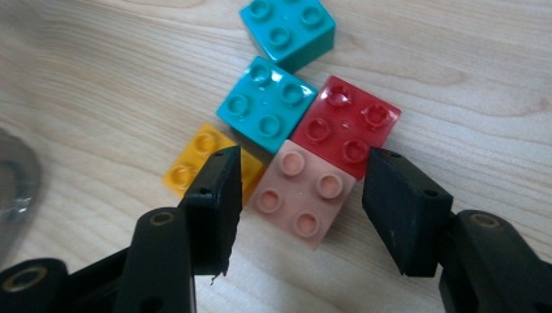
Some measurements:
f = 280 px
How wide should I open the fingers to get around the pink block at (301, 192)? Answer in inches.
1.2 inches.
